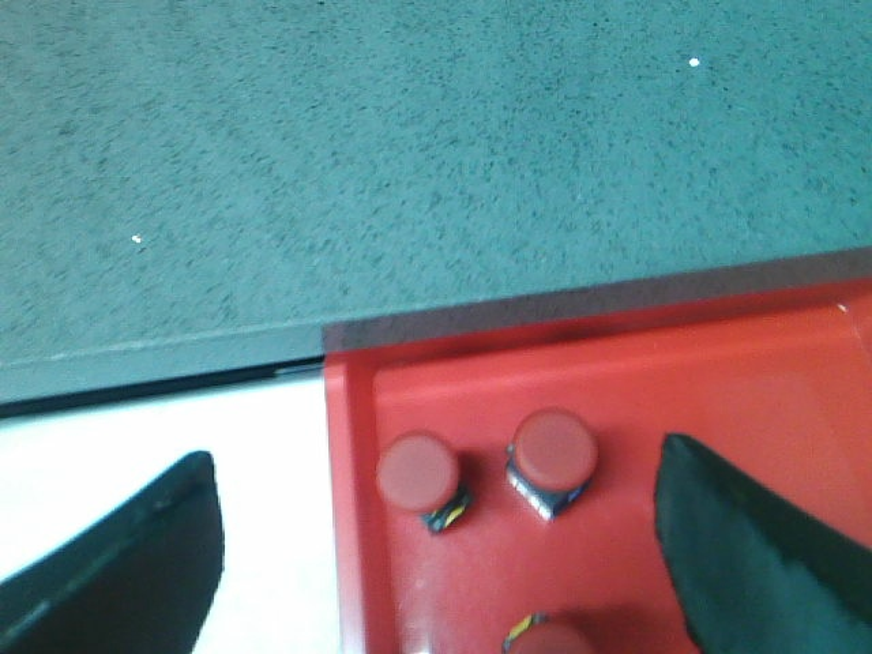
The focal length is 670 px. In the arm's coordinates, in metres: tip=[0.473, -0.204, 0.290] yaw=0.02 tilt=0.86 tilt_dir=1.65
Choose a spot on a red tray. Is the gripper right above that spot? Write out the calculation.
Red tray: at (765, 375)
Going straight down, the gripper lands at: (489, 617)
Offset right in the image ≈ 0.163 m
Offset up in the image ≈ 0.121 m
Image right, in the arm's axes = (cos(yaw), sin(yaw)) = (cos(0.02), sin(0.02)) = (1.000, 0.020)
Image up, in the arm's axes = (-sin(yaw), cos(yaw)) = (-0.020, 1.000)
Move = offset right * image right + offset up * image up = 0.163 * (1.000, 0.020) + 0.121 * (-0.020, 1.000) = (0.161, 0.124) m
Target = tip + move = (0.473, -0.204) + (0.161, 0.124) = (0.634, -0.080) m
Length of the move = sqrt(0.161^2 + 0.124^2) = 0.203 m
Lined up (within 0.02 m)? 0.203 >= 0.02, so no
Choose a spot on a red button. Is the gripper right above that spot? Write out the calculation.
Red button: at (418, 469)
Going straight down, the gripper lands at: (489, 617)
Offset right in the image ≈ -0.026 m
Offset up in the image ≈ 0.055 m
Image right, in the arm's axes = (cos(yaw), sin(yaw)) = (cos(0.02), sin(0.02)) = (1.000, 0.020)
Image up, in the arm's axes = (-sin(yaw), cos(yaw)) = (-0.020, 1.000)
Move = offset right * image right + offset up * image up = -0.026 * (1.000, 0.020) + 0.055 * (-0.020, 1.000) = (-0.027, 0.054) m
Target = tip + move = (0.473, -0.204) + (-0.027, 0.054) = (0.446, -0.150) m
Length of the move = sqrt((-0.027)^2 + 0.054^2) = 0.060 m
Lined up (within 0.02 m)? 0.060 >= 0.02, so no
